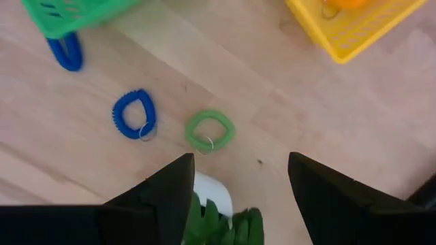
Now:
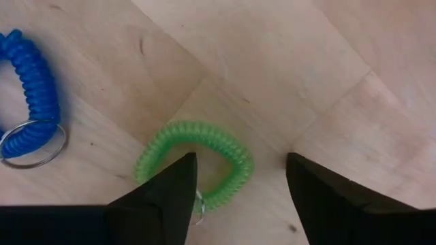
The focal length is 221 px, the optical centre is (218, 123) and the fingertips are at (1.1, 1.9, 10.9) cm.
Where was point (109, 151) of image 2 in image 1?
[173, 133]
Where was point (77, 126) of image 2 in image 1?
[161, 123]
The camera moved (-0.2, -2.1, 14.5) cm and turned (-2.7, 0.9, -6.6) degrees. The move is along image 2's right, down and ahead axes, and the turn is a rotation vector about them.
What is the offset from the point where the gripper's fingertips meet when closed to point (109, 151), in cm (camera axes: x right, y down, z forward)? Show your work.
Same point in image 1: (173, 133)
Lens distortion: small
Without the rotation = (173, 133) rotated by (2.7, -0.9, 6.6) degrees = (169, 117)
Parallax in x = 169 - 109 = 60 px
Pixels from centre = 169 - 218 = -49 px
Depth = (focal length * move right - pixels from centre * move ahead) / parallax = (221 * (-0.2) - (-49) * 14.5) / 60 = (-44.2 - (-710.5)) / 60 = 666.3 / 60 = 11.1 cm
Right of the camera = (x - centre x) * depth / focal length = (109 - 218) * 11.1 / 221 = -5.5 cm
Down from the camera = (y - centre y) * depth / focal length = (151 - 123) * 11.1 / 221 = 1.4 cm
From the fingertips = (right, down, depth) - fingertips = (-5.5, 1.4, 11.1) - (1.1, 1.9, 10.9) = (-6.6, -0.5, 0.2) cm
Between the fingers? no
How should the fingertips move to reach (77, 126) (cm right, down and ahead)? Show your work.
Same point in image 1: (161, 123)
Lens distortion: small
Without the rotation = (161, 123) rotated by (2.7, -0.9, 6.6) degrees = (158, 106)
Parallax in x = 158 - 77 = 81 px
Pixels from centre = 158 - 218 = -60 px
Depth = (focal length * move right - pixels from centre * move ahead) / parallax = (221 * (-0.2) - (-60) * 14.5) / 81 = (-44.2 - (-870)) / 81 = 825.8 / 81 = 10.2 cm
Right of the camera = (x - centre x) * depth / focal length = (77 - 218) * 10.2 / 221 = -6.5 cm
Down from the camera = (y - centre y) * depth / focal length = (126 - 123) * 10.2 / 221 = 0.1 cm
From the fingertips = (right, down, depth) - fingertips = (-6.5, 0.1, 10.2) - (1.1, 1.9, 10.9) = (-7.6, -1.8, -0.7) cm
Between the fingers? no
